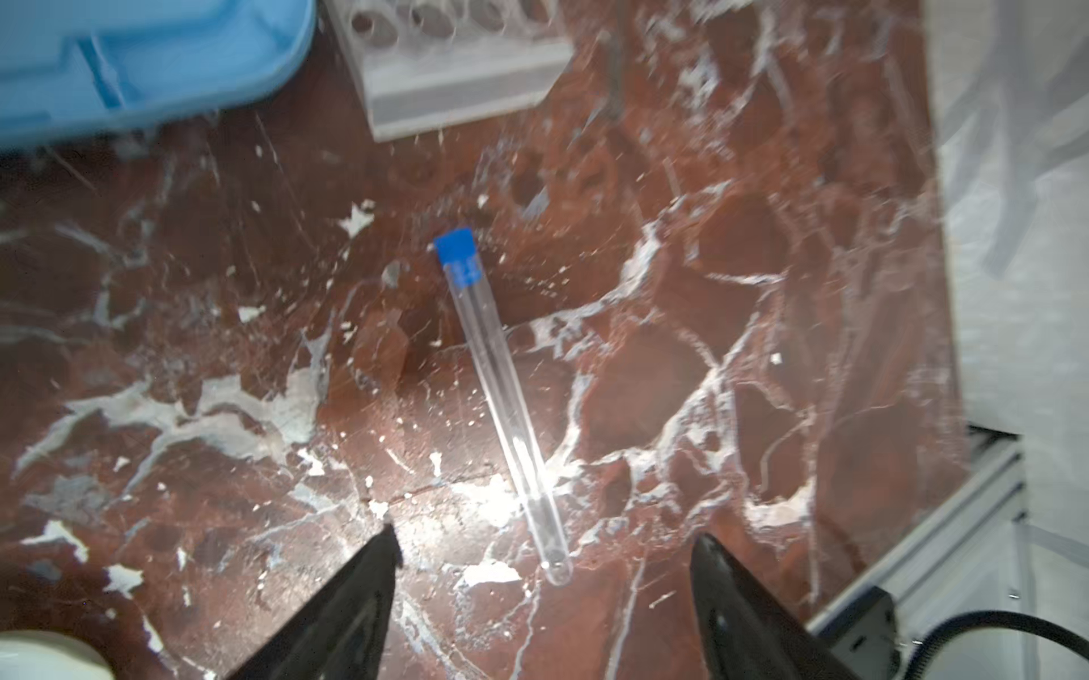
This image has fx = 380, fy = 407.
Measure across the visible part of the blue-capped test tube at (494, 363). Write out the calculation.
Actual size ≈ 16.8 cm
Opposite edges: (451, 232), (567, 582)
Size in the image = √((567 − 451)² + (582 − 232)²) = 369 px
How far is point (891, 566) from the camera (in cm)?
29.7
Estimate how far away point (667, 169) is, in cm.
20.2
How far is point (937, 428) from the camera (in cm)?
30.9
